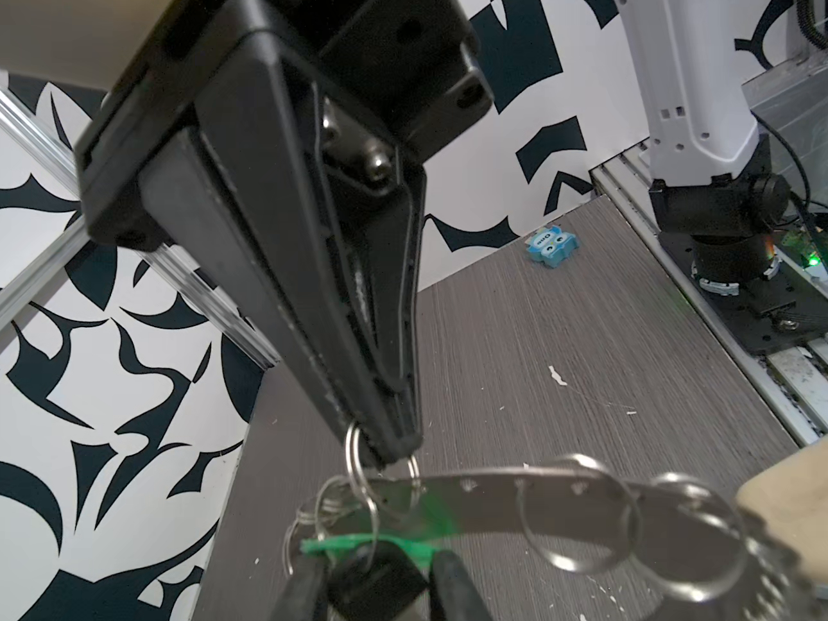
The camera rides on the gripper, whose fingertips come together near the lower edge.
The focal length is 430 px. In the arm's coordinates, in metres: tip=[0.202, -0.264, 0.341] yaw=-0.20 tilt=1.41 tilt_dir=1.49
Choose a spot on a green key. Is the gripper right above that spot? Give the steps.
Green key: pixel (344, 546)
Where the gripper would land: (371, 580)
Error right in the image ≈ 0.000 m
Error up in the image ≈ 0.003 m
Image right, in the arm's axes = (cos(yaw), sin(yaw)) = (cos(-0.20), sin(-0.20)) = (0.980, -0.199)
Image up, in the arm's axes = (-sin(yaw), cos(yaw)) = (0.199, 0.980)
Move = error right * image right + error up * image up = 0.000 * (0.980, -0.199) + 0.003 * (0.199, 0.980) = (0.001, 0.003) m
New position = tip + move = (0.202, -0.264) + (0.001, 0.003) = (0.203, -0.261) m
Length of the move = sqrt(0.001^2 + 0.003^2) = 0.003 m
Lined up (within 0.02 m)? 0.003 < 0.02, so yes
